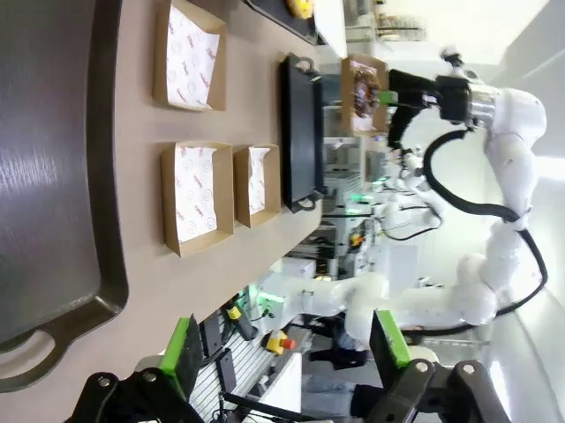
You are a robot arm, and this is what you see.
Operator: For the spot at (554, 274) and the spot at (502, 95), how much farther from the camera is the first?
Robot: 1.593 metres
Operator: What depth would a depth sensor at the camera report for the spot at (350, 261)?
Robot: 2.654 metres
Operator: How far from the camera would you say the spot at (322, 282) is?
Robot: 0.993 metres
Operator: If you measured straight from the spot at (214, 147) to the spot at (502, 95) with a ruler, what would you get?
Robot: 0.530 metres
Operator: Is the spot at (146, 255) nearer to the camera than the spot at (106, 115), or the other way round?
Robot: the spot at (106, 115)
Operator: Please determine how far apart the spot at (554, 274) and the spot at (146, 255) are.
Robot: 3.135 metres
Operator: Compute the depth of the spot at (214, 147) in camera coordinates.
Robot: 0.470 metres
